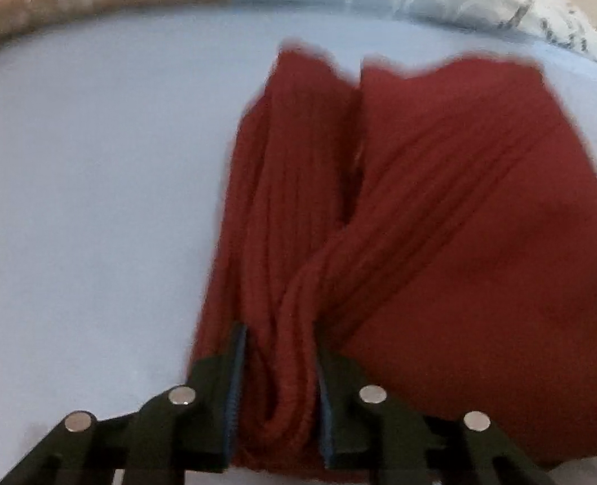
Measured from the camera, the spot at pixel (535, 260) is 12 centimetres away.
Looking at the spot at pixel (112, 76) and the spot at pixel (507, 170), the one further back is the spot at pixel (112, 76).
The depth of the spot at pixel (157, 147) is 22 centimetres.
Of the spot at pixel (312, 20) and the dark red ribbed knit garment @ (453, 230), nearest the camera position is the dark red ribbed knit garment @ (453, 230).
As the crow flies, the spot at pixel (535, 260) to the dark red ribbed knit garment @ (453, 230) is 4 centimetres.
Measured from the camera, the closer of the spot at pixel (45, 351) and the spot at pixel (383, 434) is the spot at pixel (383, 434).
